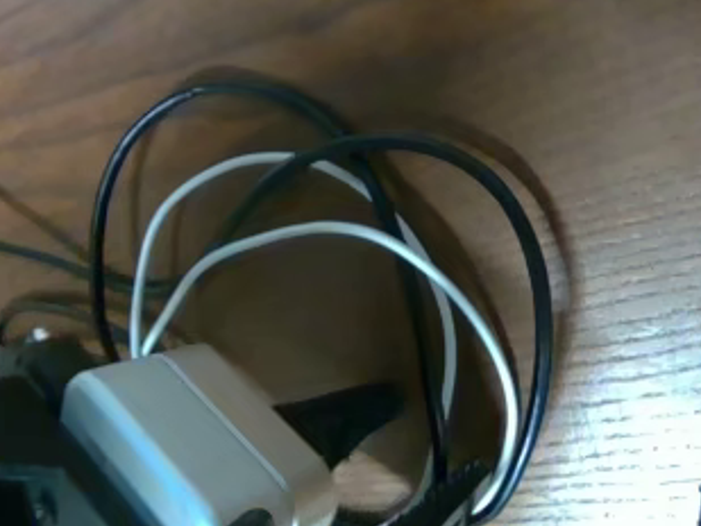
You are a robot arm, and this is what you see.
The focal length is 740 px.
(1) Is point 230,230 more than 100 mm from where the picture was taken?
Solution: Yes.
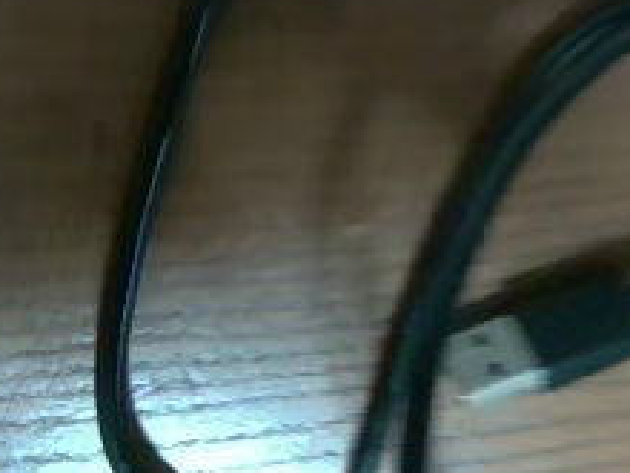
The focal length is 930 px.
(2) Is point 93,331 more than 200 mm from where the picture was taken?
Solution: No.
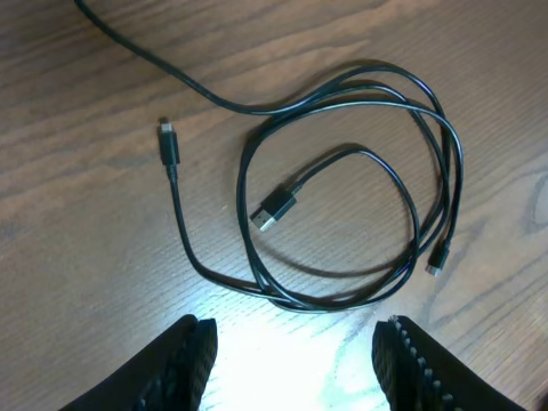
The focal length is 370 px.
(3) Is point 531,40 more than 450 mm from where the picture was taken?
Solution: No.
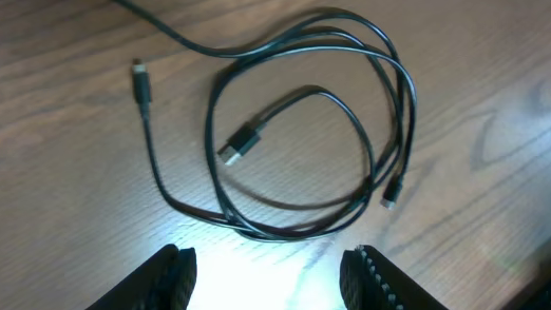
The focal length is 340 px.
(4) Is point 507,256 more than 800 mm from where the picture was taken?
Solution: No.
